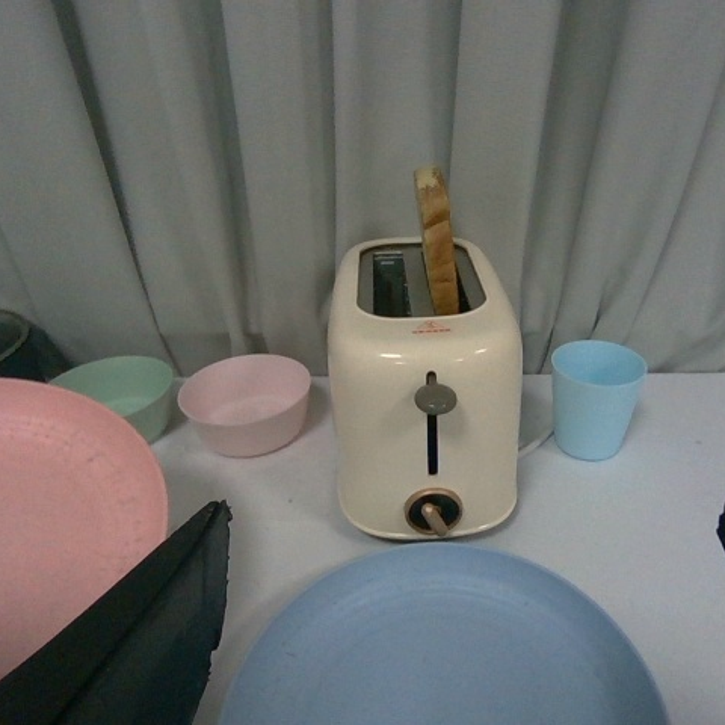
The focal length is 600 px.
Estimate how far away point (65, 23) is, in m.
0.437
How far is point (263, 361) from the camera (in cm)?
57.2
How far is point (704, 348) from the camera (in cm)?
58.4
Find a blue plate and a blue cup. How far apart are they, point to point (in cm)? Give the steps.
Blue plate: at (440, 641), depth ≈ 35.1 cm
Blue cup: at (597, 396), depth ≈ 45.2 cm
Difference in the image plane ≈ 18.7 cm
Depth difference = 45.2 − 35.1 = 10.1 cm
Distance = √(difference in the image plane² + depth difference²) = √(18.7² + 10.1²) = 21.3 cm
